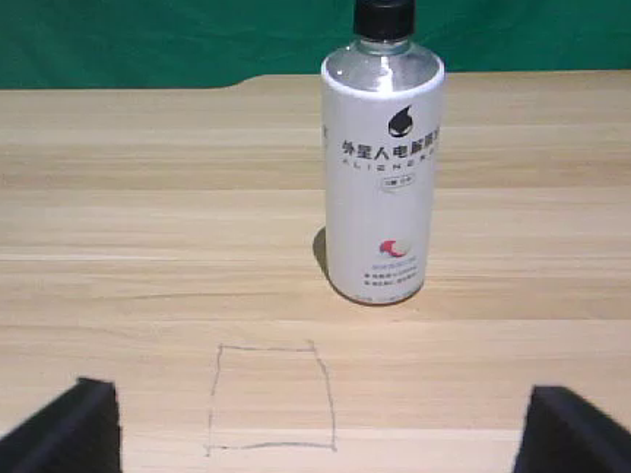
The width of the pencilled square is 7 cm.
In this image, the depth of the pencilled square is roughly 41 cm.
